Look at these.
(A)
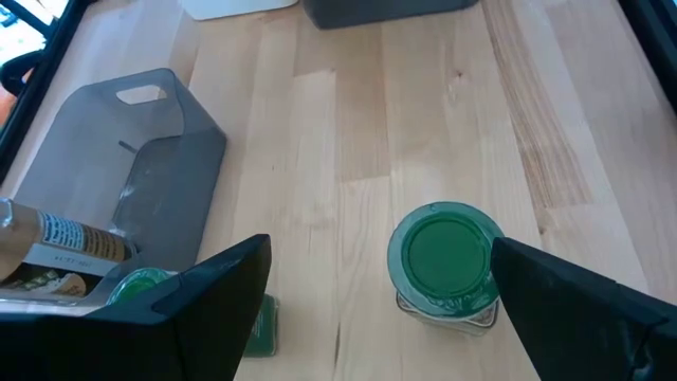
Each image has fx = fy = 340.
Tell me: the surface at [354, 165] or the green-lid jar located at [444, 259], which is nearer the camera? green-lid jar located at [444, 259]
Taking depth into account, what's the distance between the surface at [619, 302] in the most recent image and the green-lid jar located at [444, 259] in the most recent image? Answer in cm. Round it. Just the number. 7
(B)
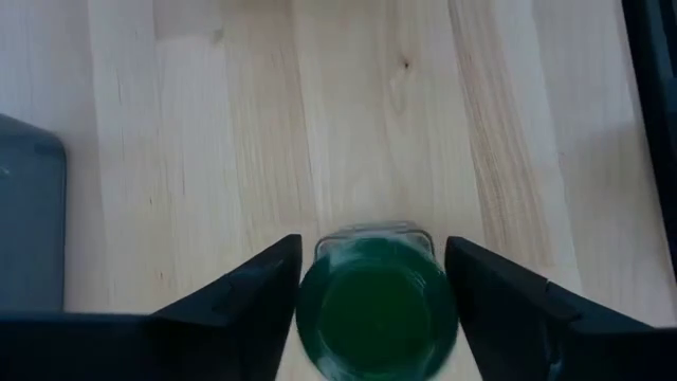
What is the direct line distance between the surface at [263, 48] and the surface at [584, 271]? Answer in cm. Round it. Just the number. 23
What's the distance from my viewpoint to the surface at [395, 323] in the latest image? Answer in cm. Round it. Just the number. 8
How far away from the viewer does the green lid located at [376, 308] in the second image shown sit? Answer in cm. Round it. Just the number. 8
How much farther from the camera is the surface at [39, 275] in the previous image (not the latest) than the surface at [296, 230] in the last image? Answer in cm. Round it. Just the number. 3
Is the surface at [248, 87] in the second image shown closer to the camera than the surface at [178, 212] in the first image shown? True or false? True
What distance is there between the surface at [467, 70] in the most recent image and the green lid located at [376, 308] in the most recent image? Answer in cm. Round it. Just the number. 17
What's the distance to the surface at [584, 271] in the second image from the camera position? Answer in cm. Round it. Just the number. 19
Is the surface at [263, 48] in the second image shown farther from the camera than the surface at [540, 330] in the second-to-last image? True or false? True
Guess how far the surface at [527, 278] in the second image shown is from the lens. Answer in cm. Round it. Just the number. 7
